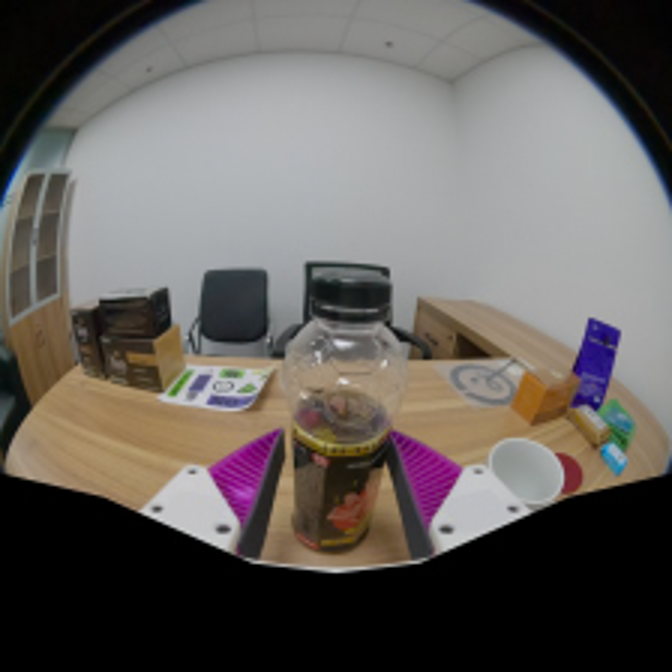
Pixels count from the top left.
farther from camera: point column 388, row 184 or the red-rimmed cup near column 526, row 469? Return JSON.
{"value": "point column 388, row 184"}
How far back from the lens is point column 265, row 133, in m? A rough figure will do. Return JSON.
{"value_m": 1.21}
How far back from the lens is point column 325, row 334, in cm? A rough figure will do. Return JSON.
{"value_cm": 11}
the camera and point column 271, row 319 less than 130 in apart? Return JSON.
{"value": true}
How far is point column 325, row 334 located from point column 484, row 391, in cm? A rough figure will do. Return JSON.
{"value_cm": 47}
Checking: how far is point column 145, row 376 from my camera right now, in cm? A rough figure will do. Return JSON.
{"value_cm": 36}
